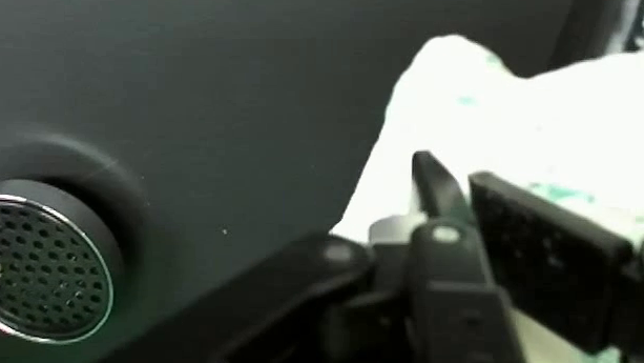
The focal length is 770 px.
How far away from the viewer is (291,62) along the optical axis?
336mm

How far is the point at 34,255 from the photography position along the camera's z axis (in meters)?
0.383

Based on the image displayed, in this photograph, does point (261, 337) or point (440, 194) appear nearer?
point (261, 337)

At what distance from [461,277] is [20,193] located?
29.8cm

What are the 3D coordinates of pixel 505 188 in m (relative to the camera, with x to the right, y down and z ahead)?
(0.035, 0.001, 0.147)

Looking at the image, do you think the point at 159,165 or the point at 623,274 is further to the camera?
the point at 159,165

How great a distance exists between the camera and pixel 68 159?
387 mm

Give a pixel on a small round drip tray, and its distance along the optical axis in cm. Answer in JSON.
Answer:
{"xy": [29, 266], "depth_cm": 38.8}

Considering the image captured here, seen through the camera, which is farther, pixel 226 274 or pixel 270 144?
pixel 226 274

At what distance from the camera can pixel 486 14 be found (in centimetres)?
30.9

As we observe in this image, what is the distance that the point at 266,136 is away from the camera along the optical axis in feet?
1.177

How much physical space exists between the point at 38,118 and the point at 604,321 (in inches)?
13.07

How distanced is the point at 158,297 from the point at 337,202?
123 millimetres

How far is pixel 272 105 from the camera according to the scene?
349 millimetres

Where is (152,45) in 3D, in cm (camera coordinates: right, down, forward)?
(-7.6, -6.1, 34.4)

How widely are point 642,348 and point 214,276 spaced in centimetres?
33.1

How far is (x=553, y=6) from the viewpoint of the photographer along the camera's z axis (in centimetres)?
30.2

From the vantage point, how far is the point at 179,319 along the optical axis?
10.5 centimetres
